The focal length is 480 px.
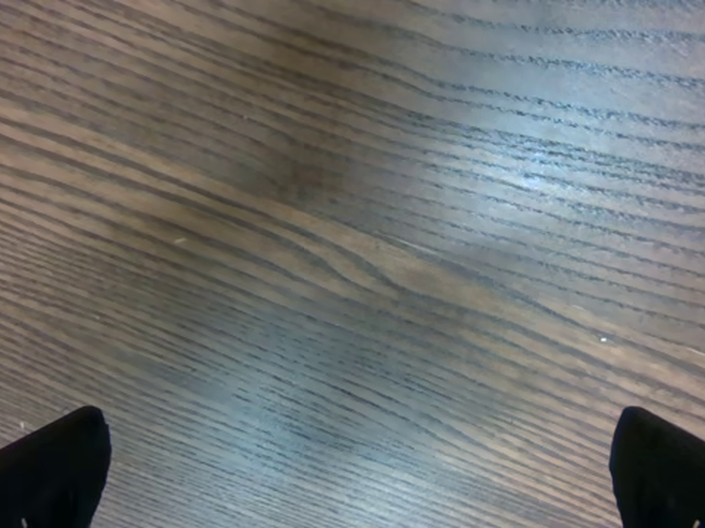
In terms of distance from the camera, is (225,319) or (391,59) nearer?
(391,59)

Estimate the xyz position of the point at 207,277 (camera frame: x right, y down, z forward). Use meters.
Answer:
(-0.051, 0.005, 0.168)

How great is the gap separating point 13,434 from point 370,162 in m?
0.179

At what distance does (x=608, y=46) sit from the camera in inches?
5.53

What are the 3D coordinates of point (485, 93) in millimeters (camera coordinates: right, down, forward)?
(41, -53, 147)

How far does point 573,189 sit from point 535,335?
0.164 feet

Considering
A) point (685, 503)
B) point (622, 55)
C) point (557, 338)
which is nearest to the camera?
point (685, 503)

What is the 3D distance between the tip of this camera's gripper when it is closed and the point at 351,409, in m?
0.082

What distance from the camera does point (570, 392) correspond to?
0.545 ft

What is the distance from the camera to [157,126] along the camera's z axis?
158 millimetres

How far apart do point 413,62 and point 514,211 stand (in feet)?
0.187

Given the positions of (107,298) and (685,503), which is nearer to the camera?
(685,503)

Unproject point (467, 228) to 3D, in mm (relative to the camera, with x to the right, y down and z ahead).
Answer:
(38, -12, 156)

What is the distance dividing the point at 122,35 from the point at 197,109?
0.033 metres

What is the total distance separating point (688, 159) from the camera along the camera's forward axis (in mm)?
145

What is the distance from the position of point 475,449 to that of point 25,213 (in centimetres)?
18.3

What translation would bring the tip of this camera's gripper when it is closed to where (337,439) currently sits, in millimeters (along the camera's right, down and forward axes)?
(-5, 32, 83)

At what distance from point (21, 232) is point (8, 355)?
50 mm

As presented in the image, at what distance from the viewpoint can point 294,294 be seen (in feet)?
0.547

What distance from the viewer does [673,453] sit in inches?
2.89

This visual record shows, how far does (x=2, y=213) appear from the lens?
16.9cm

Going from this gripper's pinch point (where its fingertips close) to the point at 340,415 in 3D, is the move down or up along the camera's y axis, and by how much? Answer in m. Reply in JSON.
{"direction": "down", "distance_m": 0.022}

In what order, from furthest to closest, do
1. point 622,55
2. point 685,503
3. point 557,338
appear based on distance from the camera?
point 557,338, point 622,55, point 685,503

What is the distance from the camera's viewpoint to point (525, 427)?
0.171 meters

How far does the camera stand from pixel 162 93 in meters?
0.155

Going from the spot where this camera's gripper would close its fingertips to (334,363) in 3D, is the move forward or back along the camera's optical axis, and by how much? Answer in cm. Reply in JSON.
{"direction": "forward", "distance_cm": 7.6}

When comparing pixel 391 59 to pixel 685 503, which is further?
pixel 391 59
